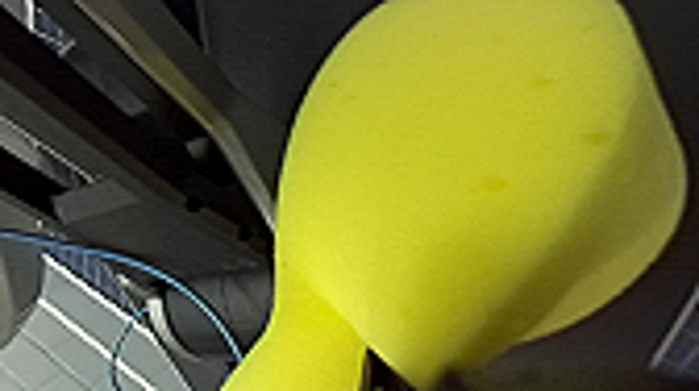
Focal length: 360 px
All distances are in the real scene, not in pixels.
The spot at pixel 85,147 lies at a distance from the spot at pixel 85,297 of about 1.117 m.
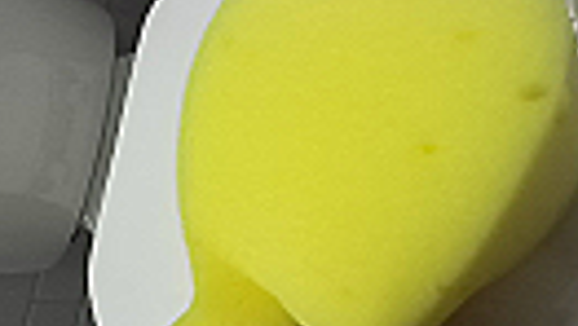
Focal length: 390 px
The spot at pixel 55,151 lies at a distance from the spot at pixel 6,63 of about 0.097 m.
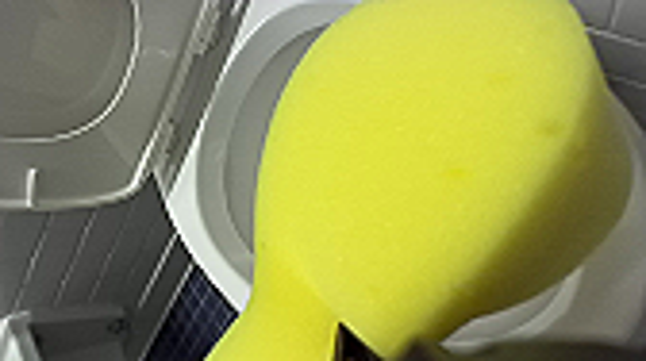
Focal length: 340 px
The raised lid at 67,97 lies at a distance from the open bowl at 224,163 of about 0.188 m.
